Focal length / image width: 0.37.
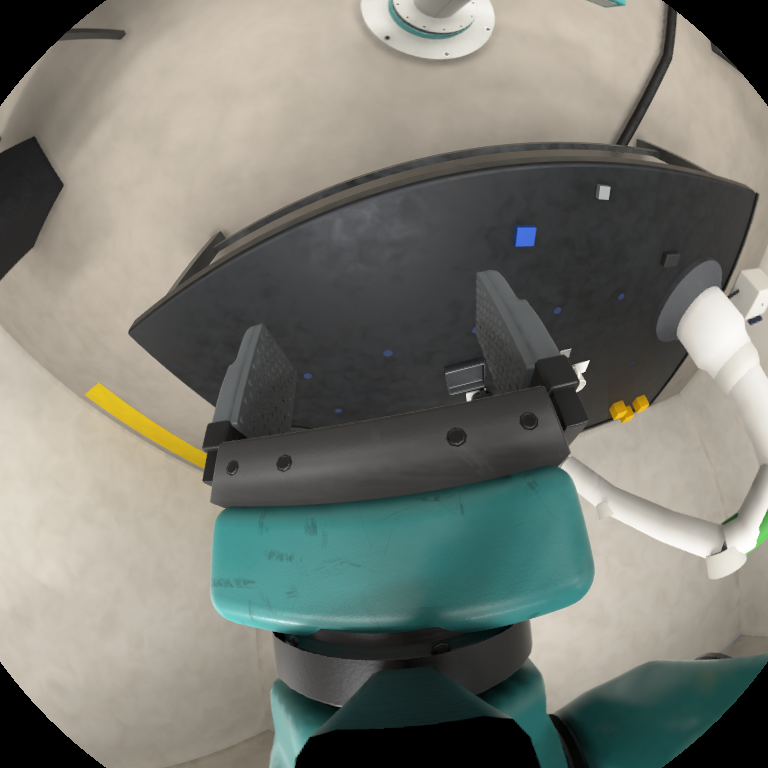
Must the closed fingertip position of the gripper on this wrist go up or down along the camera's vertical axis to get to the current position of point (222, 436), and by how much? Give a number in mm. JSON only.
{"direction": "down", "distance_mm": 44}

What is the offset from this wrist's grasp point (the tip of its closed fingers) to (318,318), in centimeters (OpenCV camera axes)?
(-18.4, -16.2, 66.5)

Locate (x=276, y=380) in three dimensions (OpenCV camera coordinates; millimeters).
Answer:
(-49, -2, 124)

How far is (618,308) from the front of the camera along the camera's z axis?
2.649 feet

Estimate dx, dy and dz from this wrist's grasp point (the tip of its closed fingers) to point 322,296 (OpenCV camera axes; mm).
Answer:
(-161, -209, 605)

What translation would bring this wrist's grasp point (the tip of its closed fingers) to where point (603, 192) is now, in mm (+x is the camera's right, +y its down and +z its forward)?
(568, -465, 332)

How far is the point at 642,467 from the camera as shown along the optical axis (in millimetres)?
3206

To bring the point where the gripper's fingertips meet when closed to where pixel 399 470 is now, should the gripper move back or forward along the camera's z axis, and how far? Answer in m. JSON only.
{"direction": "back", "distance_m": 0.067}

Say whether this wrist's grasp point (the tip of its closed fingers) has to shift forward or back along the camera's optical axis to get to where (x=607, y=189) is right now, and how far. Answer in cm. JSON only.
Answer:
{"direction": "forward", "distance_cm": 32.2}

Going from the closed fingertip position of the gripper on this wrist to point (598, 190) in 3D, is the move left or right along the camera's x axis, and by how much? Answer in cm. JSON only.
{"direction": "right", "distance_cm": 55.3}

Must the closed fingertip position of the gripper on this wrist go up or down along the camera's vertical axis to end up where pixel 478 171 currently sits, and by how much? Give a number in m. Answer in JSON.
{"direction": "up", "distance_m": 0.439}

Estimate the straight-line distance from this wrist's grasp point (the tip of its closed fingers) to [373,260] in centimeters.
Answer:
59.9

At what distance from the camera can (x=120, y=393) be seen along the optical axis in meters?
2.15

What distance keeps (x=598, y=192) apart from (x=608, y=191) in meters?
0.03

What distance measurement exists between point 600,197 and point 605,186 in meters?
0.04

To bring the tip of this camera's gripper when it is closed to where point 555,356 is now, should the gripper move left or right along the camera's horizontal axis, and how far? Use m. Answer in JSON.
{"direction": "right", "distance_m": 0.055}

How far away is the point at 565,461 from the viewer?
1.24 meters

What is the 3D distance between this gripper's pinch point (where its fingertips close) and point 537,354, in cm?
7.4

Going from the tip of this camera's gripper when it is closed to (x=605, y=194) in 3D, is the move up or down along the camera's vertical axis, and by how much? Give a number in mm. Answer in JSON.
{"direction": "up", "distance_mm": 464}

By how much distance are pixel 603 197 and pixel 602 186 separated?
0.109ft
